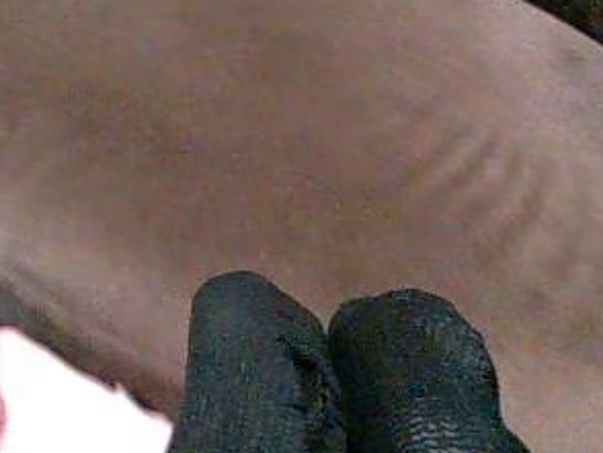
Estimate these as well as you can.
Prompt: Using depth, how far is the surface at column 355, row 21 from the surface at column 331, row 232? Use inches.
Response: Somewhere around 8.9 in.

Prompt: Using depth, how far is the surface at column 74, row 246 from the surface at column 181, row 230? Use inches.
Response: Somewhere around 2.2 in.

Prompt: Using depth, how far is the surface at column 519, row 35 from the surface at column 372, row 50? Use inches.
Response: Somewhere around 6.0 in.

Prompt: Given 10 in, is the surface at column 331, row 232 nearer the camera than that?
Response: no

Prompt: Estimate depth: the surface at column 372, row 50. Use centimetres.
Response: I'd estimate 56.8 cm.

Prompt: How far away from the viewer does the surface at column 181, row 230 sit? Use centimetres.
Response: That's 42.9 cm.

